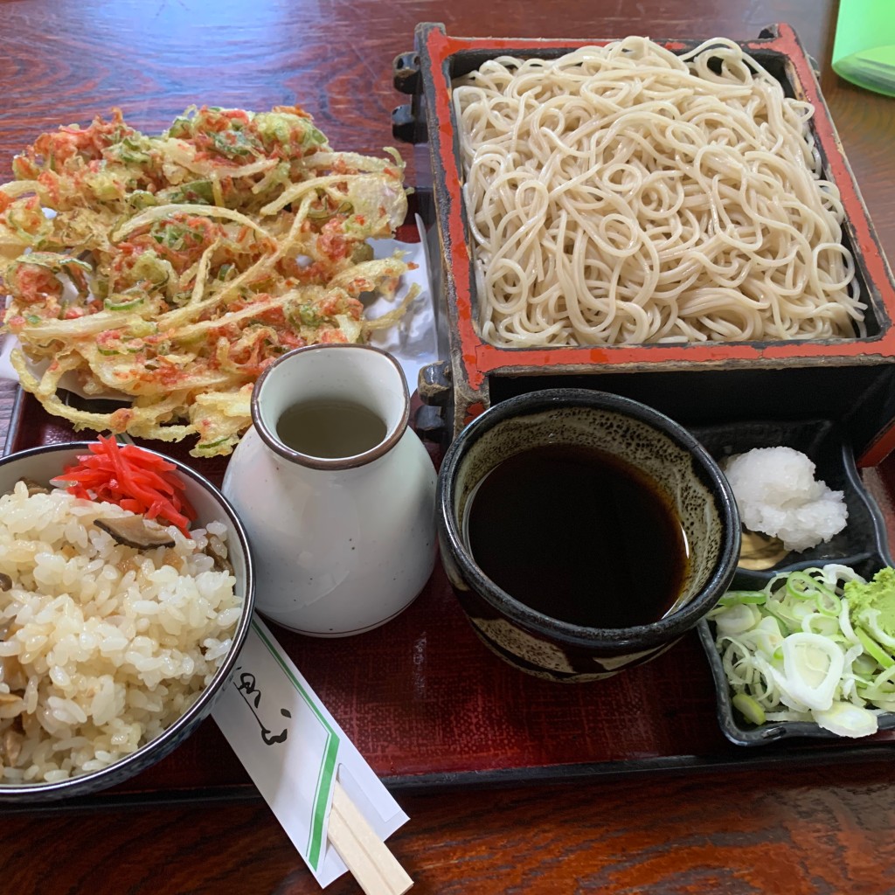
For the soba noodle, the width is 0.151 m.
The width across the dark brown dipping sauce works out to 0.071 m.
The soba noodle at (649, 202) lies at a distance from the white ceramic pitcher at (336, 503) of about 0.191 m.
To grasp the black glazed cup at (636, 450), the gripper must open about 0.087 m.
